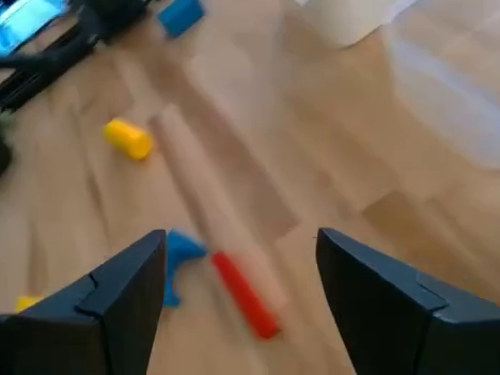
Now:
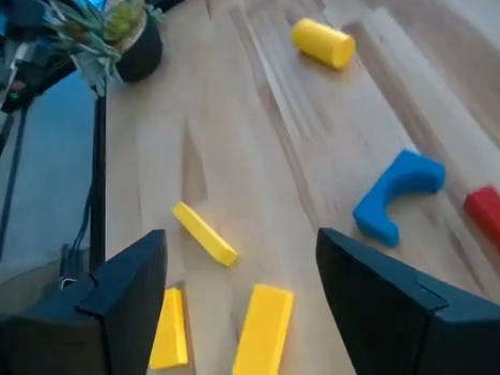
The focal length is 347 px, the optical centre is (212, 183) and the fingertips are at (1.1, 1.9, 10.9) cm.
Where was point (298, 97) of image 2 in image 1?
[115, 186]
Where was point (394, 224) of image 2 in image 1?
[178, 289]
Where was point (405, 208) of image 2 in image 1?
[187, 273]
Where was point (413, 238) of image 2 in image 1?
[191, 297]
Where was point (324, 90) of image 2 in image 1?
[133, 178]
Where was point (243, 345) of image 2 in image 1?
out of view
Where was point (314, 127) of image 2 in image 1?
[126, 211]
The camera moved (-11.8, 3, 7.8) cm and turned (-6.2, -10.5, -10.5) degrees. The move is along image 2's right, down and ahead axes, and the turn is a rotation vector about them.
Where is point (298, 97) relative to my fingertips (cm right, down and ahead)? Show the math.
In image 1: (115, 186)
Lens distortion: small
Without the rotation = (115, 186) rotated by (6.2, 10.5, 10.5) degrees = (185, 137)
Parallax in x = 185 - 298 = -113 px
Pixels from centre = 185 - 212 = -27 px
Depth = (focal length · move right - pixels from centre · move ahead) / parallax = (347 · (-11.8) - (-27) · 7.8) / (-113) = (-4094.6 - (-210.6)) / (-113) = -3884 / (-113) = 34.4 cm
Right of the camera = (x - centre x) · depth / focal length = (298 - 212) · 34.4 / 347 = 8.5 cm
Down from the camera = (y - centre y) · depth / focal length = (97 - 183) · 34.4 / 347 = -8.5 cm
Offset = (right, down, depth) - fingertips = (8.5, -8.5, 34.4) - (1.1, 1.9, 10.9) = (7.4, -10.4, 23.5) cm
Between the fingers? no
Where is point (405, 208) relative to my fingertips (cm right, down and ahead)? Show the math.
In image 1: (187, 273)
Lens distortion: small
Without the rotation = (187, 273) rotated by (6.2, 10.5, 10.5) degrees = (238, 234)
Parallax in x = 238 - 405 = -167 px
Pixels from centre = 238 - 212 = 26 px
Depth = (focal length · move right - pixels from centre · move ahead) / parallax = (347 · (-11.8) - 26 · 7.8) / (-167) = (-4094.6 - 202.8) / (-167) = -4297.4 / (-167) = 25.7 cm
Right of the camera = (x - centre x) · depth / focal length = (405 - 212) · 25.7 / 347 = 14.3 cm
Down from the camera = (y - centre y) · depth / focal length = (208 - 183) · 25.7 / 347 = 1.9 cm
Offset = (right, down, depth) - fingertips = (14.3, 1.9, 25.7) - (1.1, 1.9, 10.9) = (13.2, 0.0, 14.8) cm
Between the fingers? no
